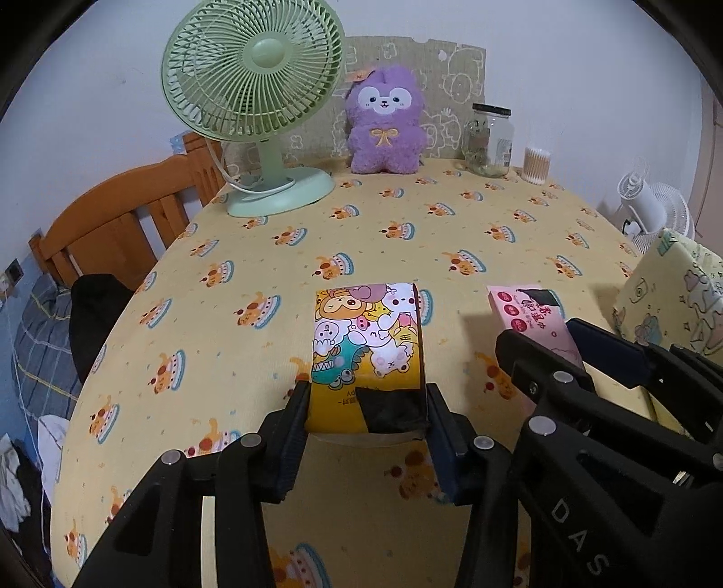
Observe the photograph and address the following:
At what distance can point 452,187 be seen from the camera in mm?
378

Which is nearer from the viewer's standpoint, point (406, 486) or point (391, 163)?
point (406, 486)

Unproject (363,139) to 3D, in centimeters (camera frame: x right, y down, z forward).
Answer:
(-0.3, -29.7, 39.9)

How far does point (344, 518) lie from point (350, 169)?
494 millimetres

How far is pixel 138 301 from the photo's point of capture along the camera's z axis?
9.09 inches

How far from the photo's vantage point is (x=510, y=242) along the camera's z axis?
26.4cm

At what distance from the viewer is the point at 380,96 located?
36.4cm

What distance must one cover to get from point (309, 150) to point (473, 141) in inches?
12.83

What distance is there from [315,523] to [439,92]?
652mm

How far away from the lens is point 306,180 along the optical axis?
1.237 ft

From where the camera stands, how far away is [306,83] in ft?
0.77

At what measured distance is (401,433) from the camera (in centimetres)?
9.5

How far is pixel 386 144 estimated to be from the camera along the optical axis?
396 mm

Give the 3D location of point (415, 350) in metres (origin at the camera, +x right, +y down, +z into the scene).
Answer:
(0.021, 0.014, 0.114)

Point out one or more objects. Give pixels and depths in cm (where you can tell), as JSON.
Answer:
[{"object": "beige patterned board", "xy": [452, 68]}, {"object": "purple plush toy", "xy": [384, 122], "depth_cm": 37.6}, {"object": "yellow tablecloth", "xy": [407, 235], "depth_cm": 27.6}, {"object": "cartoon tissue pack", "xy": [367, 348], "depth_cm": 11.5}, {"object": "wooden chair", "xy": [118, 226]}, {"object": "glass jar", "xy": [490, 140]}]

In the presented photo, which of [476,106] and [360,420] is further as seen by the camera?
[476,106]

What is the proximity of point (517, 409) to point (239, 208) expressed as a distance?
15.81 inches

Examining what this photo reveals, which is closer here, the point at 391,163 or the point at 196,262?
the point at 196,262
